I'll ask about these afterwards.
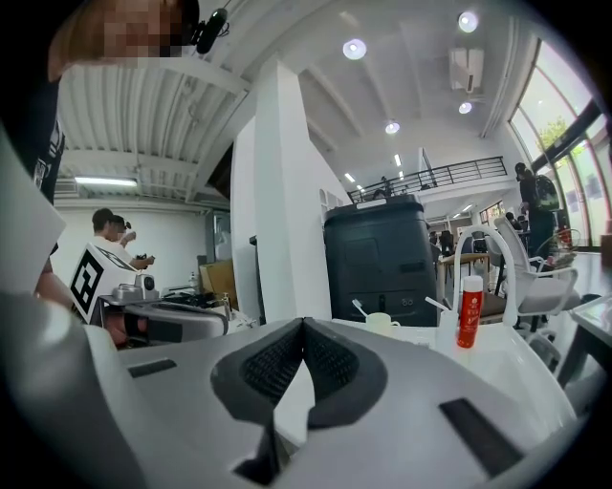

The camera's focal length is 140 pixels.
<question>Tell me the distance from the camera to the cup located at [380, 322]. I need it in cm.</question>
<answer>The cup located at [380, 322] sits about 41 cm away.</answer>
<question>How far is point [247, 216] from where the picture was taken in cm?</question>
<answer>Looks like 144 cm.</answer>
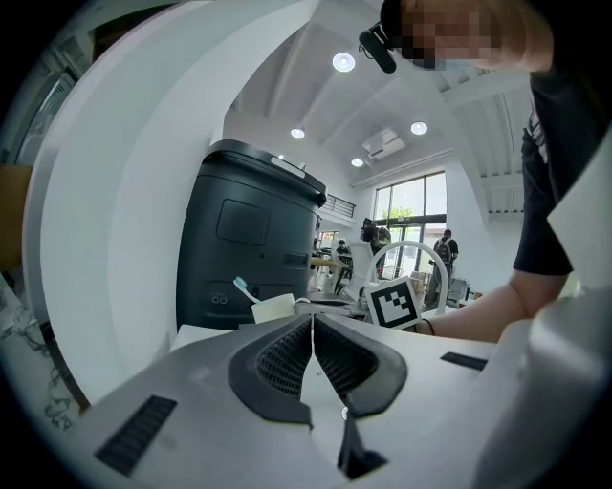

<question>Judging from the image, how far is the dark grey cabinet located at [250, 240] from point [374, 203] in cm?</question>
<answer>Straight line: 706 cm.</answer>
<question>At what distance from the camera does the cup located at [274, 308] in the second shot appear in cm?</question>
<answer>25 cm or so.</answer>
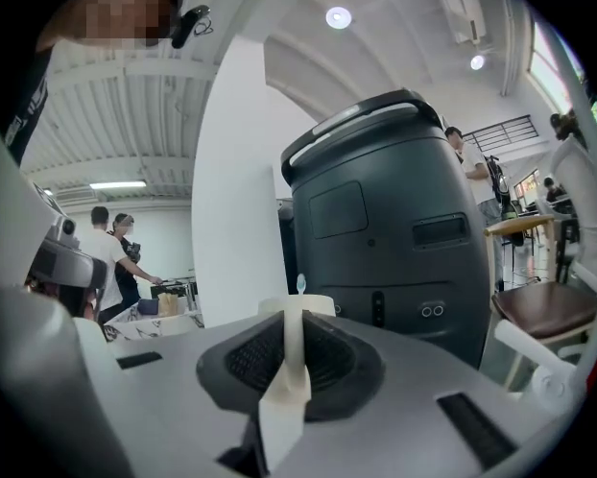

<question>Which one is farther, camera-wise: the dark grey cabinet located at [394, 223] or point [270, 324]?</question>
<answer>Probably the dark grey cabinet located at [394, 223].</answer>
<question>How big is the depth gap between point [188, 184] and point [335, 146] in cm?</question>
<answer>Estimated 238 cm.</answer>
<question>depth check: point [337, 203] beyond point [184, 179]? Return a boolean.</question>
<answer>False</answer>
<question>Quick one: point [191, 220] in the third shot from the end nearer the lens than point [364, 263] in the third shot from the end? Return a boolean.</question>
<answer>False</answer>
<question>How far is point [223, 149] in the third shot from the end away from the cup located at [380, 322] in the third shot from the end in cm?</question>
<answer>Around 241 cm.</answer>
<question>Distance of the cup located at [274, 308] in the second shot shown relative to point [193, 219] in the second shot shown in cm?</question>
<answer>That's roughly 35 cm.</answer>
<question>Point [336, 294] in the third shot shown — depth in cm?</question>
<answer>About 36 cm.</answer>
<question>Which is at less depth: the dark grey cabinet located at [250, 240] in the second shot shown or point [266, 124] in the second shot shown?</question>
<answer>That would be the dark grey cabinet located at [250, 240] in the second shot shown.</answer>
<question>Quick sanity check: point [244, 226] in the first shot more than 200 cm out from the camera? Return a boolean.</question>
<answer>False</answer>
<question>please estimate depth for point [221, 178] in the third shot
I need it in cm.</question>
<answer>It's 34 cm away.</answer>
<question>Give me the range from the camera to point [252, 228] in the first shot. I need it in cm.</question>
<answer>146 cm or so.</answer>
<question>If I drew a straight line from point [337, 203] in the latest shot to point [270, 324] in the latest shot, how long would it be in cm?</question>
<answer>About 33 cm, straight-line.</answer>
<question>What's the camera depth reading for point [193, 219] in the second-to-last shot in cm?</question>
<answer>Depth: 36 cm.</answer>
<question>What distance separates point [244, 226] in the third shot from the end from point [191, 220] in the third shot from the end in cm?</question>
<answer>Around 291 cm, point to point.</answer>
